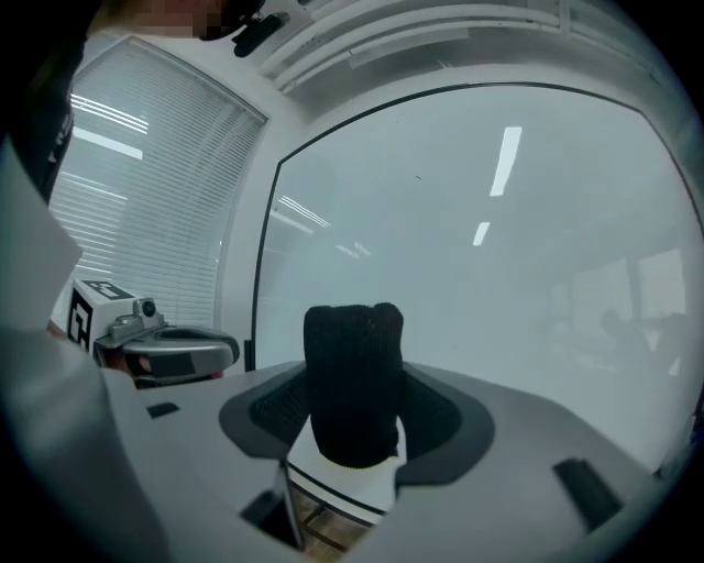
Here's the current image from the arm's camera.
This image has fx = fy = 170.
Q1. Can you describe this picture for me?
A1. A wide fisheye view shows a gripper with a dark, fuzzy object between its jaws, facing a large glossy whiteboard beside a window with blinds.

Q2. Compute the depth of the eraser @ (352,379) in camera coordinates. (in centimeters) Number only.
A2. 7.6

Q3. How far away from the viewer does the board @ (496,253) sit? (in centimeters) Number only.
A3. 17.3

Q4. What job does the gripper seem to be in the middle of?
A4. It seems to be wiping a whiteboard with a dark, fuzzy pad.

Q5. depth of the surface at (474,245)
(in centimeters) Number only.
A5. 18.8

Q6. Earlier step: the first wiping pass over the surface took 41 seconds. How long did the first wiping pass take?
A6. The first wiping pass took 41 seconds.

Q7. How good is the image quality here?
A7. Fairly clear but a bit soft, with fisheye distortion and dark corners.

